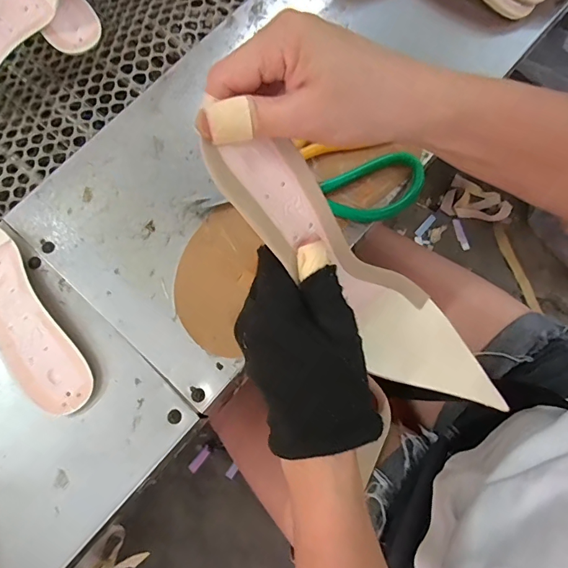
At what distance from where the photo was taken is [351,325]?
235mm

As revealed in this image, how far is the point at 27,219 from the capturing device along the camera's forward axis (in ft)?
1.147

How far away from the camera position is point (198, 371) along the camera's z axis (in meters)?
0.321

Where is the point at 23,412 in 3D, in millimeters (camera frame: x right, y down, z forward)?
(-195, 96, 313)

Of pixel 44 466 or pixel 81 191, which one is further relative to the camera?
pixel 81 191

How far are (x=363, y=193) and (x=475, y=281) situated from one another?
22.3 centimetres

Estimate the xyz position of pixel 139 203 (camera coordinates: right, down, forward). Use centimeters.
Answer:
(-12.3, -6.9, 35.5)

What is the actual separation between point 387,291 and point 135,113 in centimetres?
27.3

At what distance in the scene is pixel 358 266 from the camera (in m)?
0.265

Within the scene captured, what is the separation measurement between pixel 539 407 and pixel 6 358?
1.416ft

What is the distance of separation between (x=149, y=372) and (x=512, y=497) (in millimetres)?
262

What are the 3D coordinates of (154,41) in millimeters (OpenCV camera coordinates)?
(-125, -235, 405)

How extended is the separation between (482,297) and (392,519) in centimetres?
24.9

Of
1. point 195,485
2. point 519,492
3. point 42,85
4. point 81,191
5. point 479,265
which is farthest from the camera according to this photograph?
point 479,265

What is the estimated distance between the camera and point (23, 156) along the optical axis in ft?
1.245

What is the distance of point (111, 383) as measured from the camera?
1.049 ft

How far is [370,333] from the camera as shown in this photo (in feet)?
0.857

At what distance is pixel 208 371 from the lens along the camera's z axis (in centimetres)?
32.0

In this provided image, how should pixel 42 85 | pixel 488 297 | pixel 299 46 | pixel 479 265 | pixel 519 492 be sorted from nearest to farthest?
pixel 299 46
pixel 519 492
pixel 42 85
pixel 488 297
pixel 479 265

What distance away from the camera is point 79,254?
34.3 cm

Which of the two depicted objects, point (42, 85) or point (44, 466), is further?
point (42, 85)

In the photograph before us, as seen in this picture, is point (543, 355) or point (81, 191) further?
point (543, 355)

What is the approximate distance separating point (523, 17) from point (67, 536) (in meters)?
0.568
